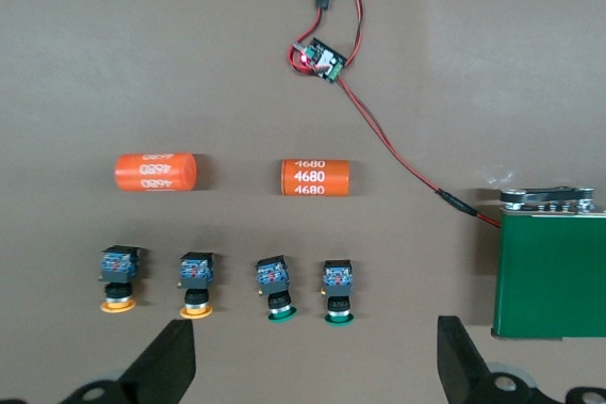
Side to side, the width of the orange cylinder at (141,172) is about forty-three millimetres.
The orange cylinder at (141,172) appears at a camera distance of four hundred seventy-eight millimetres.
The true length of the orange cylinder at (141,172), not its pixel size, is ninety millimetres.
